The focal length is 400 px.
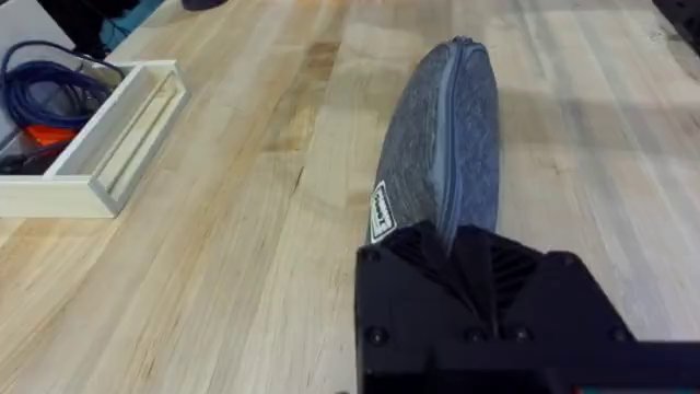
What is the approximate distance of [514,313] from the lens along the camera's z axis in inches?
4.27

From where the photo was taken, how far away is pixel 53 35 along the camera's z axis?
0.393 metres

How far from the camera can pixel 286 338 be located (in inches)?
9.70

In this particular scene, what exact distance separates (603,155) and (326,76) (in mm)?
283

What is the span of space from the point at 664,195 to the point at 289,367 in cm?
29.2

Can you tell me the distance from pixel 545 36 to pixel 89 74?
0.507 metres

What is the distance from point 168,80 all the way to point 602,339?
44.5cm

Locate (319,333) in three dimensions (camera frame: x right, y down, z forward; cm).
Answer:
(-1.7, 8.2, 24.7)

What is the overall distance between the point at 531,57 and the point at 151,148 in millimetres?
404

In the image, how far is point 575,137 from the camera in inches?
13.52

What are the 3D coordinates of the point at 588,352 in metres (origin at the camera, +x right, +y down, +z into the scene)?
(0.055, 0.035, 0.091)

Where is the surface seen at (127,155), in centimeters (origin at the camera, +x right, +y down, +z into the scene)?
(-19.8, -4.1, 36.0)

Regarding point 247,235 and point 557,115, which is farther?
point 557,115

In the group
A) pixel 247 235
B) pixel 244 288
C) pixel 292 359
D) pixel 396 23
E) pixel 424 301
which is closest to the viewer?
pixel 424 301

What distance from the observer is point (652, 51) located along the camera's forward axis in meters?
0.421

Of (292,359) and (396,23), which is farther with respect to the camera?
(396,23)

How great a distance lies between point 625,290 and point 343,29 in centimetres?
43.0

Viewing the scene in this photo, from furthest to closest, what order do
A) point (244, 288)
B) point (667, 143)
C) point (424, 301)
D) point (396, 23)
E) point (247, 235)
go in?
point (396, 23)
point (667, 143)
point (247, 235)
point (244, 288)
point (424, 301)

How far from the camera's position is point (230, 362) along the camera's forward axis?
0.786 feet

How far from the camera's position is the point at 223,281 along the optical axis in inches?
10.97

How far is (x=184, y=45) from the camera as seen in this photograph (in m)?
0.533

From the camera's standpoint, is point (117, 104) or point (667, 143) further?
point (117, 104)

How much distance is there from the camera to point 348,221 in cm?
30.4
